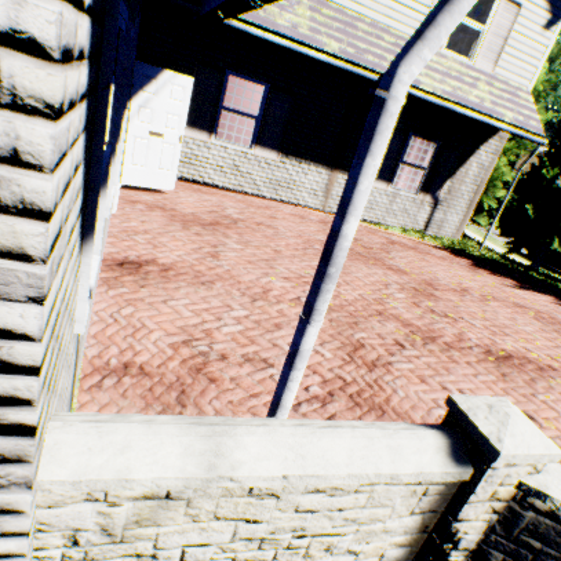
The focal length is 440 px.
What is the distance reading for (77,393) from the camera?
3496 mm

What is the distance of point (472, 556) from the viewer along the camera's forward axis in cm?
251

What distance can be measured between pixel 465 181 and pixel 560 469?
12056 millimetres

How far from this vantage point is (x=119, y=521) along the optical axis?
1.76 meters

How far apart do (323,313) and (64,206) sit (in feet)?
3.96

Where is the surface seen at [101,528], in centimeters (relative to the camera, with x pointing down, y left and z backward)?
(102, 73, -176)

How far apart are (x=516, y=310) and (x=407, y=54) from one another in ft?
25.1

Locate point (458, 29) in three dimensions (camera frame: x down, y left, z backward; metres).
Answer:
(-8.44, -6.05, -15.39)

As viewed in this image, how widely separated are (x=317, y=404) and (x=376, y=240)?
289 inches

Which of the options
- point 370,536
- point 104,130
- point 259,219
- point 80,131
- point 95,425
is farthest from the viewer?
point 259,219

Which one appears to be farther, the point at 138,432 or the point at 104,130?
the point at 104,130

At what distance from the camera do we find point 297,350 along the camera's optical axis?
85.9 inches

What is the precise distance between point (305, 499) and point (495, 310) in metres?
6.93

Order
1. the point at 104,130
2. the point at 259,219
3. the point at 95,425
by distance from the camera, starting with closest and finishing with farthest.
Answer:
the point at 95,425 < the point at 104,130 < the point at 259,219

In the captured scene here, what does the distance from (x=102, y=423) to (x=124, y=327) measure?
282 cm

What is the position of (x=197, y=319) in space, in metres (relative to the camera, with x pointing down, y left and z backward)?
(0.45, 0.92, -4.96)

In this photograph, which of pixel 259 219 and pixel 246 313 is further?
pixel 259 219

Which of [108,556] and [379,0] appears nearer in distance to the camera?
[108,556]

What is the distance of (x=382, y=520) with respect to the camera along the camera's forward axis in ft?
7.41

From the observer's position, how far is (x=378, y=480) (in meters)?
2.05

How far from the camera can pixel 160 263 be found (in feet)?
20.1

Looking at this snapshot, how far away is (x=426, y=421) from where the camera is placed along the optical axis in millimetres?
4082

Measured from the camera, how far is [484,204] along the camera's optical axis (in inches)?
837
